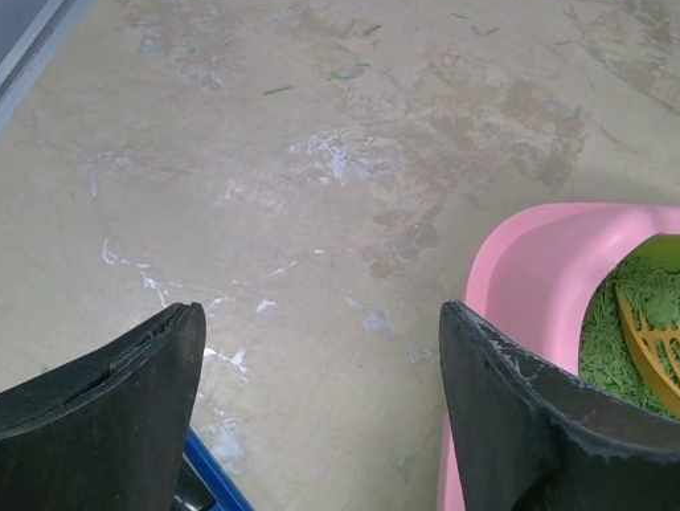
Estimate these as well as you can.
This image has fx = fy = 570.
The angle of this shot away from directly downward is 16°.
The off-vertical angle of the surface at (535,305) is 15°.
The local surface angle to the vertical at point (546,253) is 14°.
